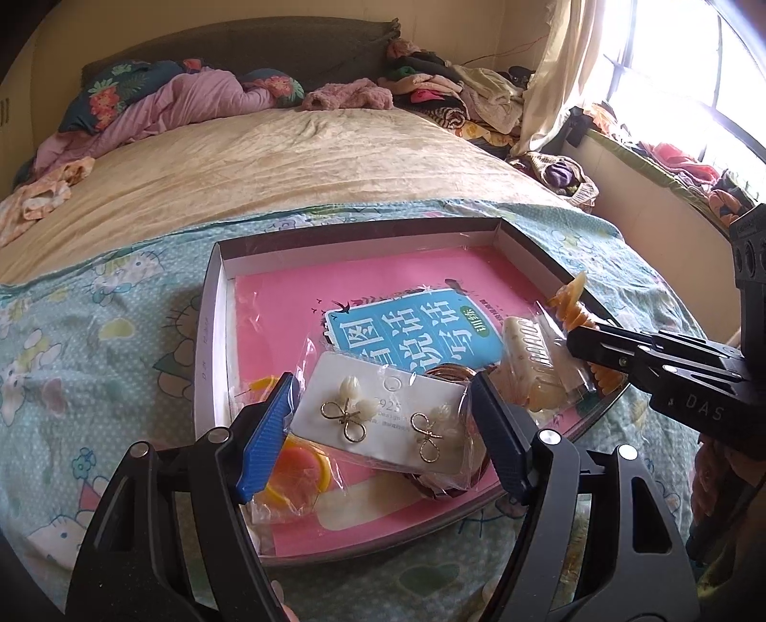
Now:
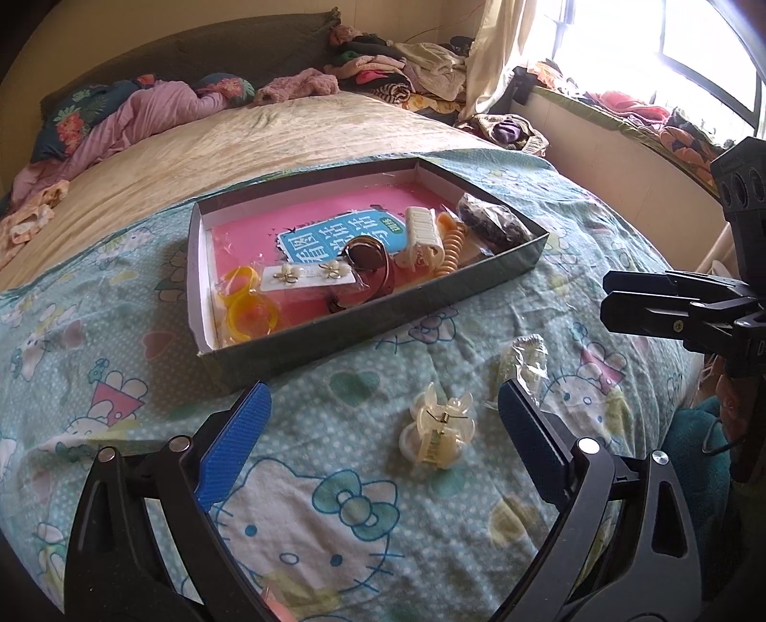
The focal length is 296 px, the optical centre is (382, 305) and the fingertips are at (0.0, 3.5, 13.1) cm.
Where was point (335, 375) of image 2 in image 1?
[409, 570]
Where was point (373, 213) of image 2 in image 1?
[451, 296]
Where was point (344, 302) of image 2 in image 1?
[430, 477]
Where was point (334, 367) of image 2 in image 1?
[408, 562]
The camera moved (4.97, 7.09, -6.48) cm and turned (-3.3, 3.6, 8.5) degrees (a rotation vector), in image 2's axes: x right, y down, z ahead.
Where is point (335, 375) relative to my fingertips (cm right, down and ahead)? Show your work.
Same point in image 1: (409, 570)
Lens distortion: too large to triangulate
Estimated depth ≈ 16.5 cm
Right of the camera ≈ -2.7 cm
Down from the camera ≈ 4.1 cm
Offset = (right, down, depth) - fingertips = (-2.7, 4.1, 16.5) - (0.0, 3.5, 13.1) = (-2.7, 0.6, 3.4) cm
Between the fingers? no
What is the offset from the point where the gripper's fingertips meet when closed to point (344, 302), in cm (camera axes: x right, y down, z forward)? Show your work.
Same point in image 1: (430, 477)
Lens distortion: too large to triangulate
Estimated depth ≈ 19.1 cm
Right of the camera = (x - centre x) × depth / focal length = (344 - 382) × 19.1 / 296 = -2.5 cm
Down from the camera = (y - centre y) × depth / focal length = (302 - 305) × 19.1 / 296 = -0.2 cm
Offset = (right, down, depth) - fingertips = (-2.5, -0.2, 19.1) - (0.0, 3.5, 13.1) = (-2.5, -3.7, 6.0) cm
Between the fingers? no
